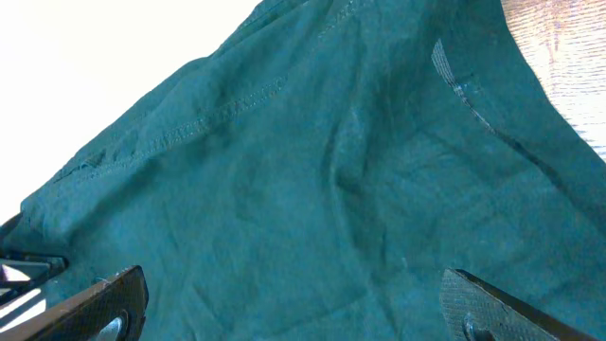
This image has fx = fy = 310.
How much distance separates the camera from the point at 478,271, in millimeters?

192

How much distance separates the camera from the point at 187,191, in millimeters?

285

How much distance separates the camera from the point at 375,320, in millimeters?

218

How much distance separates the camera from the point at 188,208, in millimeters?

284

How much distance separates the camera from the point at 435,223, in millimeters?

202

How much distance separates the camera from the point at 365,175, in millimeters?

221

